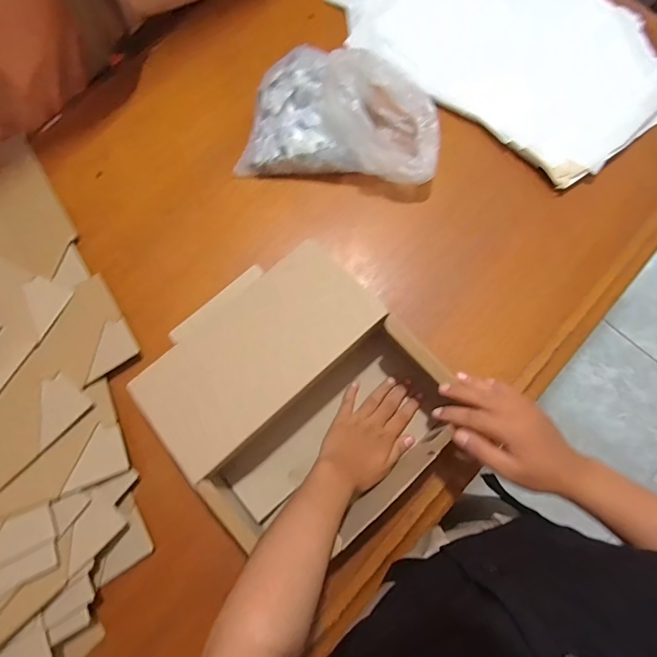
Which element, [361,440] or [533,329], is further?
[533,329]

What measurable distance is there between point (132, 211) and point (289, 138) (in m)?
0.245

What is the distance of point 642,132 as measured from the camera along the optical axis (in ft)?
1.987

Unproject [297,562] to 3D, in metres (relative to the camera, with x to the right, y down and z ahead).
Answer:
(-0.025, 0.190, 0.341)

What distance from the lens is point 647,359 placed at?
1287mm

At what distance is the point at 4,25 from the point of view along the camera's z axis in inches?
19.96

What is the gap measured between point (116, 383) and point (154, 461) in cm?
11.0

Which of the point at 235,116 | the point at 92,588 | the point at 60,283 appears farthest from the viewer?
the point at 235,116

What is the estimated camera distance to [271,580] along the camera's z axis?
314 mm

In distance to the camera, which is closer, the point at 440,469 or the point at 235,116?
the point at 440,469

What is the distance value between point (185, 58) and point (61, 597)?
29.93 inches

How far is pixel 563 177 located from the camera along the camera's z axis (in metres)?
0.571

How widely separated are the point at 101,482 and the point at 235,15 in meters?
0.734

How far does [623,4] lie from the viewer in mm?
660

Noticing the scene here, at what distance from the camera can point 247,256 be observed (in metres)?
0.584

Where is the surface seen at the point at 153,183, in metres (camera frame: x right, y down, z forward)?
(-0.255, -0.211, 0.612)

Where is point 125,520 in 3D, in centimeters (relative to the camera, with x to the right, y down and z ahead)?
(-24.0, 22.7, 49.5)

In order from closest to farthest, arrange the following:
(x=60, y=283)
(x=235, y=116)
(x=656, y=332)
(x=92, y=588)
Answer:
1. (x=92, y=588)
2. (x=60, y=283)
3. (x=235, y=116)
4. (x=656, y=332)

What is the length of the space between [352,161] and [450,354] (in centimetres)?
28.6

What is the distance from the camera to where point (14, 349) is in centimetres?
51.5

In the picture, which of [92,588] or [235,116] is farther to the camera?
[235,116]

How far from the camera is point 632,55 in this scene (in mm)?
625

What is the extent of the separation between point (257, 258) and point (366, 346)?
193 mm
